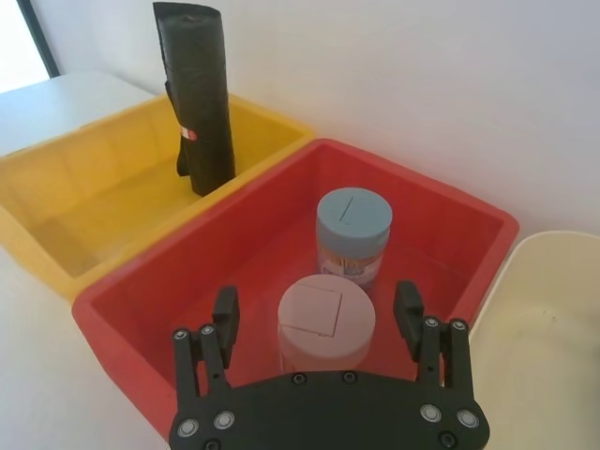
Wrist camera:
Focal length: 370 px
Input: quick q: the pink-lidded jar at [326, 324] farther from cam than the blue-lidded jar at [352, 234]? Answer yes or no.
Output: No
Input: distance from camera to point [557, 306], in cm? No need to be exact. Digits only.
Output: 27
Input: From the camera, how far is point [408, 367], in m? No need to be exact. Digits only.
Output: 0.25
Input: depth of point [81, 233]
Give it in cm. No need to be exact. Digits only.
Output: 34
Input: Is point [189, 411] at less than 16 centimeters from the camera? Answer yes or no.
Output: Yes
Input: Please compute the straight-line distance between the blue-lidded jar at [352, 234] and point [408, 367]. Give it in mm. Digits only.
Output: 104
